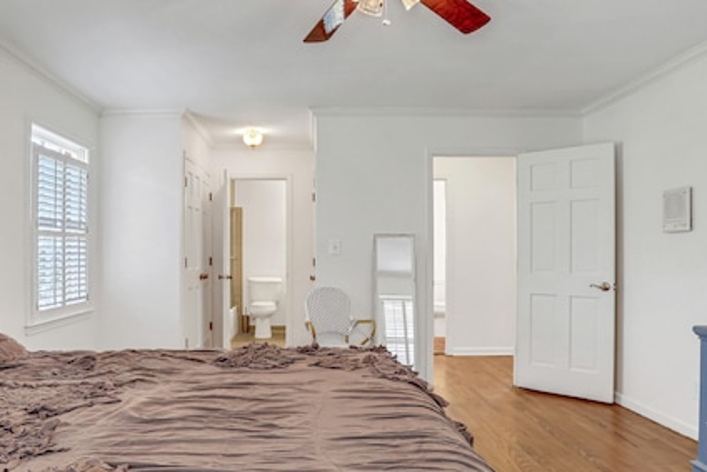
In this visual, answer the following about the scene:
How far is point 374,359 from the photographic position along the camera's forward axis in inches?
78.8

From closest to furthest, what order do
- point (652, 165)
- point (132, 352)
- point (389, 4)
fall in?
point (132, 352) < point (389, 4) < point (652, 165)

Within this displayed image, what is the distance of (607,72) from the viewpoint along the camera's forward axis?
13.1 feet

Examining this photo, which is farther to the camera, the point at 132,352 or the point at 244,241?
the point at 244,241

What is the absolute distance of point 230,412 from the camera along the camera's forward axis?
1.29 meters

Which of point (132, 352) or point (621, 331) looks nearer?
point (132, 352)

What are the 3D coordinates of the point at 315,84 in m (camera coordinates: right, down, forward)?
(-0.31, -1.14, 3.99)

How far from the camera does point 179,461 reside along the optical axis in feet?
3.13

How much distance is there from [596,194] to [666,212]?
0.64m

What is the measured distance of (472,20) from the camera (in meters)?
2.42

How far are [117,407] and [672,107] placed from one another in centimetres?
404

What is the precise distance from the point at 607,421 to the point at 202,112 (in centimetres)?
411

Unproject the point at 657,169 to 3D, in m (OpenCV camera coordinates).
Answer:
(2.16, -0.46, 4.01)

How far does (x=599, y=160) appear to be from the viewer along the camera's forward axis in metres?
4.45

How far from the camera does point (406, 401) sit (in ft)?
4.74

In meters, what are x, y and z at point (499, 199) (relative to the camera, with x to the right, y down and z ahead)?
(1.73, -0.42, 6.49)

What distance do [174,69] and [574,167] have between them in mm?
3297

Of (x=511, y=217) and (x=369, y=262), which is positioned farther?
(x=511, y=217)

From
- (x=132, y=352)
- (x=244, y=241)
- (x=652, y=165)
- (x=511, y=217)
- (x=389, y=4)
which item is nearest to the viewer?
(x=132, y=352)

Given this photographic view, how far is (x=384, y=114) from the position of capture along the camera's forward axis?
4705 millimetres

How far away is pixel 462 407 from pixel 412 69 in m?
2.55

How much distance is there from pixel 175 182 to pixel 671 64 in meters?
3.80

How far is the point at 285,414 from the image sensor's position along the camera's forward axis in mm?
1299
